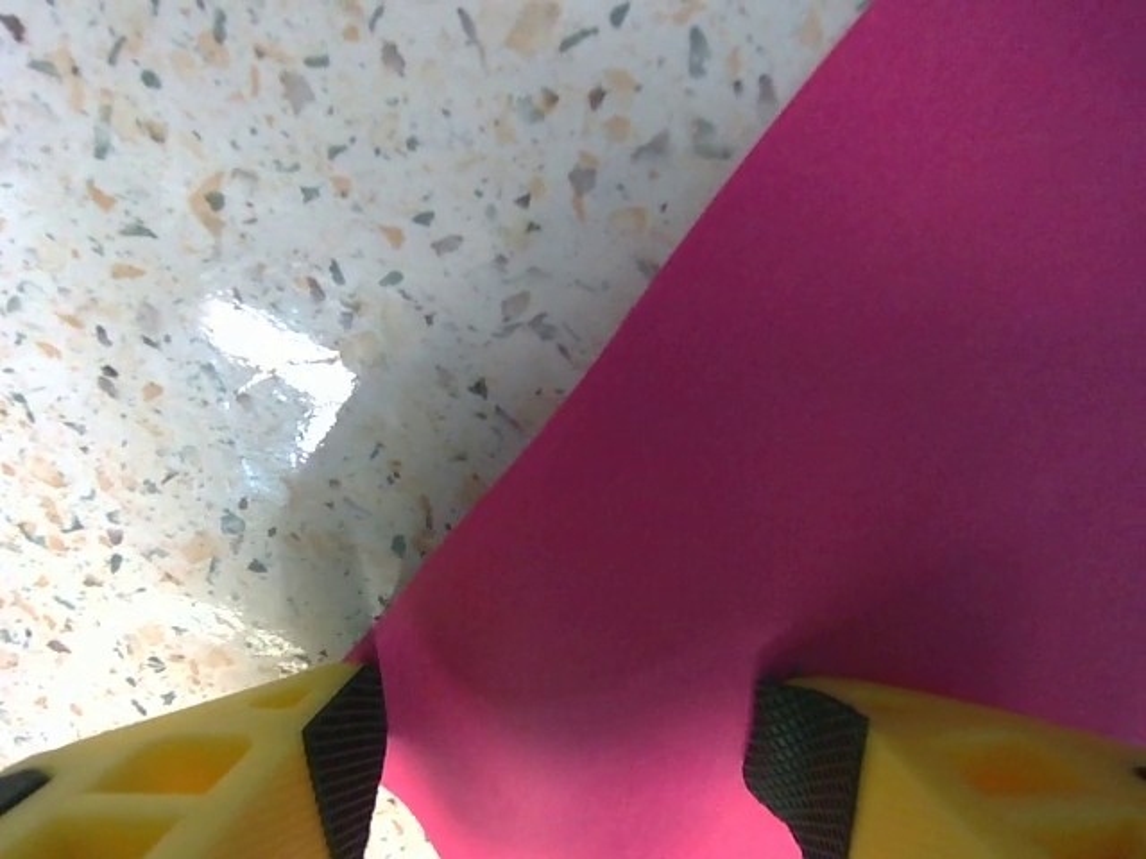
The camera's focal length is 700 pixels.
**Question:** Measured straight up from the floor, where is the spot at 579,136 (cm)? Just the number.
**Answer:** 0

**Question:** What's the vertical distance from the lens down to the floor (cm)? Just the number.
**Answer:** 7

